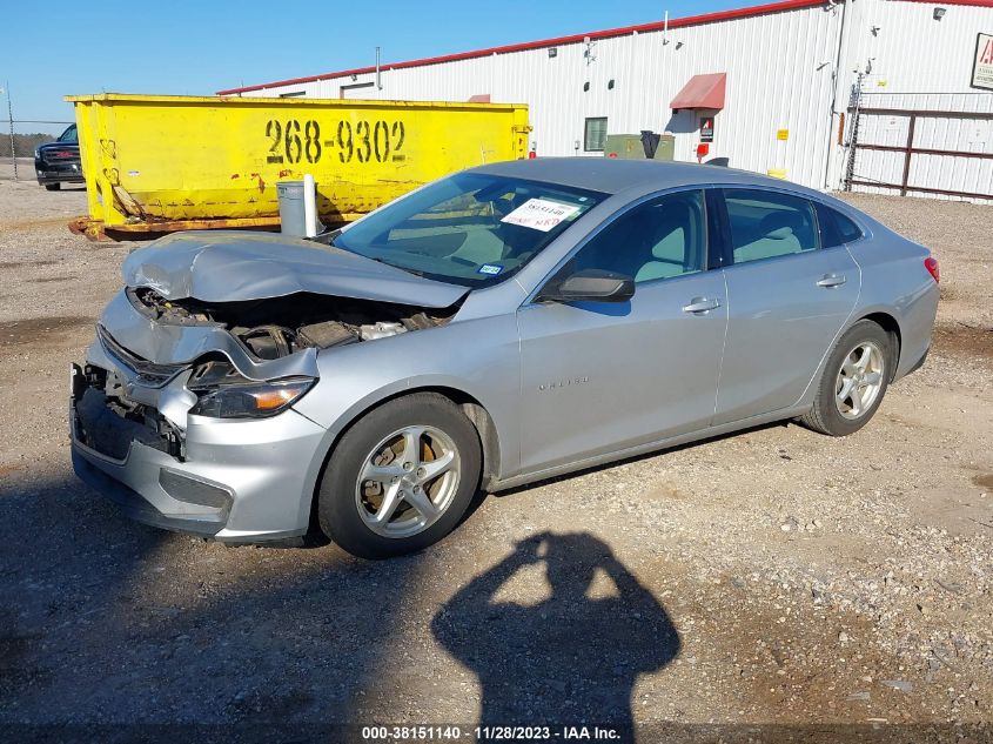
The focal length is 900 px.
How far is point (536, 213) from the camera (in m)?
4.336
